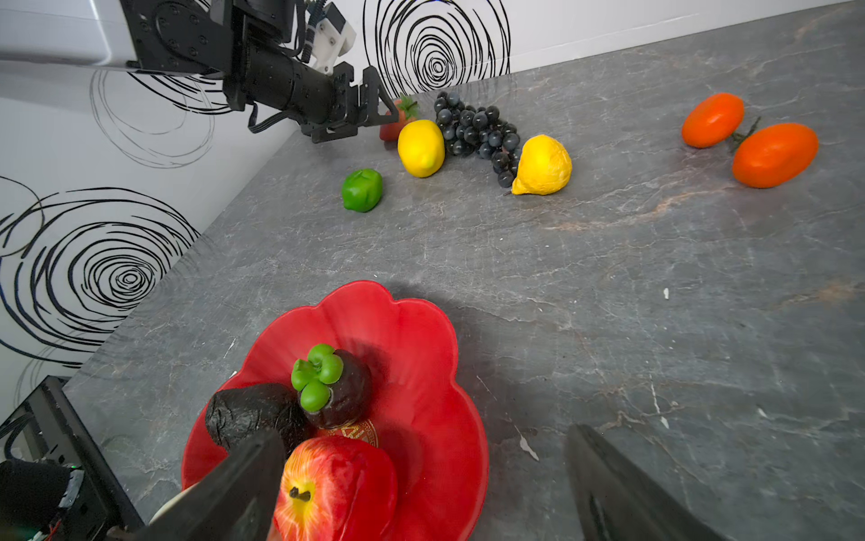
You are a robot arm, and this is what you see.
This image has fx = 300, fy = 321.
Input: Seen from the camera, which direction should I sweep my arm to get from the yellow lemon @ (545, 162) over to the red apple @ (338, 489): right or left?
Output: left
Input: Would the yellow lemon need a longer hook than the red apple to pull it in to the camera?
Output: yes
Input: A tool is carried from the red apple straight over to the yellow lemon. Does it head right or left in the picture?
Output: right
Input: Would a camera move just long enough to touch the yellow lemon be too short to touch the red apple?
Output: no
